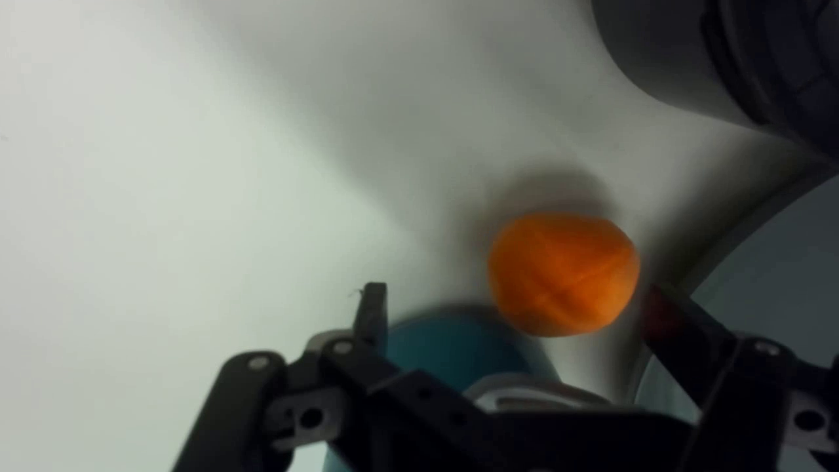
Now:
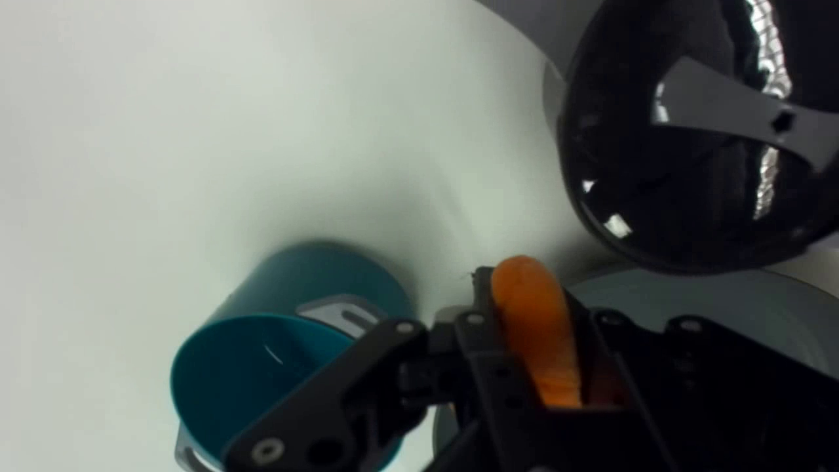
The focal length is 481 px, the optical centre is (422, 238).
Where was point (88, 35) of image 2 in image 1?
[65, 202]
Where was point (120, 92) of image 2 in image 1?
[123, 250]
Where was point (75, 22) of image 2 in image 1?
[45, 195]
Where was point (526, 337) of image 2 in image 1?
moved
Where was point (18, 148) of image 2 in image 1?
[37, 360]
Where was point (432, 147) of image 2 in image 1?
[494, 159]
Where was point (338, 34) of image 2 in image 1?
[340, 77]
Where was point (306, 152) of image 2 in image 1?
[353, 227]
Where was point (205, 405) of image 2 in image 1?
out of view
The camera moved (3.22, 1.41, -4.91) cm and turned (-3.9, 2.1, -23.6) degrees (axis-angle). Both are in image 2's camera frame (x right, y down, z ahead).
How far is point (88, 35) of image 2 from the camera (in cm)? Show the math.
In image 1: (65, 202)
Lens distortion: small
With the camera's turn undone = (65, 202) rotated by (3.9, -2.1, 23.6) degrees = (84, 18)
Shift in y = 18 - 35 = -17 px
Pixels from centre = 18 - 238 = -220 px
Depth = (focal length · move down - pixels from centre · move ahead) / shift = (481 · 1.41 - (-220) · (-4.91)) / (-17) = (678.21 - 1080.2) / (-17) = -401.99 / (-17) = 23.6 cm
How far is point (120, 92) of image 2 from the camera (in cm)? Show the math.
In image 1: (123, 250)
Lens distortion: small
With the camera's turn undone = (123, 250) rotated by (3.9, -2.1, 23.6) degrees = (123, 90)
Shift in x = 123 - 120 = 3 px, too small to triangulate
Estimated depth ≈ 25.4 cm
